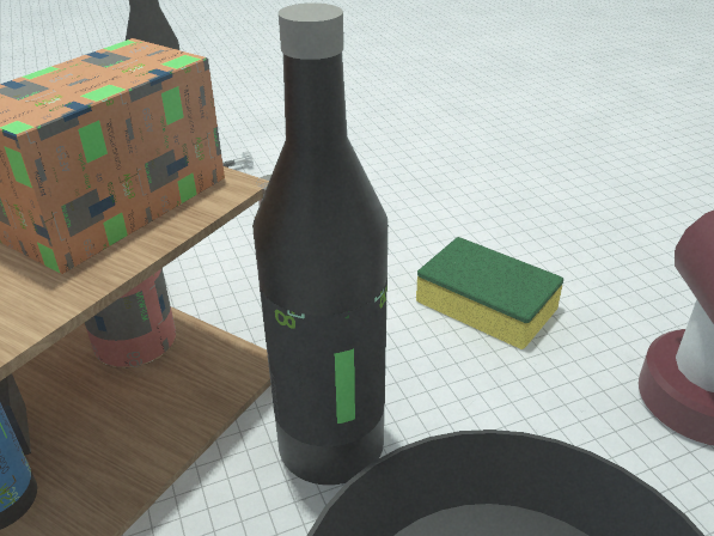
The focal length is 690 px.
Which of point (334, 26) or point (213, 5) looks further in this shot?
point (213, 5)

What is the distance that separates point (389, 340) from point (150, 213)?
24.4 centimetres

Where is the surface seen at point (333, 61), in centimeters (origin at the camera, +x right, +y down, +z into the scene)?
(-1.1, -9.6, 32.0)

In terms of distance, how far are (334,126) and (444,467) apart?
233mm

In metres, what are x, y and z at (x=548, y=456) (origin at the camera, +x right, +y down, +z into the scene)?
(0.122, 0.120, 0.436)

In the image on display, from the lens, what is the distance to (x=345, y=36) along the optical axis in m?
1.230

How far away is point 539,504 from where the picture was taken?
1.445 ft

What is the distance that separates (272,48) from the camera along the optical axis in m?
1.180

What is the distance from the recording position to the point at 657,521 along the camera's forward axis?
1.314 feet

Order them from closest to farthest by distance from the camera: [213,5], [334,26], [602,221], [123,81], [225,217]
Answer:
1. [334,26]
2. [123,81]
3. [225,217]
4. [602,221]
5. [213,5]

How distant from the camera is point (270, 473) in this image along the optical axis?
47.3cm

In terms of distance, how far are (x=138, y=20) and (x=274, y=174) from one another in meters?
0.487

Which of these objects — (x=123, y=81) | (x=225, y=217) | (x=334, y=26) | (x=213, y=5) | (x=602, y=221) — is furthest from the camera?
(x=213, y=5)

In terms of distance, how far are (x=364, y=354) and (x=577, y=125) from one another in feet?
2.111

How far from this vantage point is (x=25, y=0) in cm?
143.0

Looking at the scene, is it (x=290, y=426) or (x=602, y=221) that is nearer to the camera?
(x=290, y=426)

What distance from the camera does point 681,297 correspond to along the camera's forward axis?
0.623 m

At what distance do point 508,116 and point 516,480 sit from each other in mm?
620

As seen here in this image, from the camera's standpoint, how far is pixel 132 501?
1.469 ft

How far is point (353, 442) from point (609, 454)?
0.609ft

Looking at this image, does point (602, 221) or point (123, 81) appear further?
point (602, 221)

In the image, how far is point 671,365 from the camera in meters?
0.503

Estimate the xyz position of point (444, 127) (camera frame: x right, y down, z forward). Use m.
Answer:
(0.117, -0.189, 0.919)
